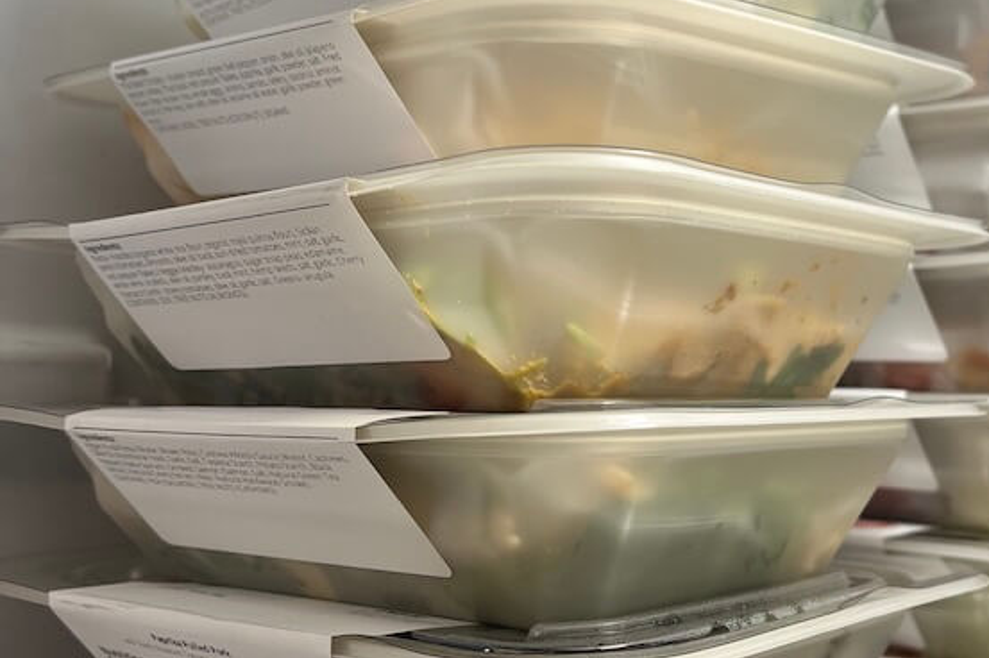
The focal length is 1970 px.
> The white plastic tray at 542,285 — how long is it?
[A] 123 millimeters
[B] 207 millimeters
B
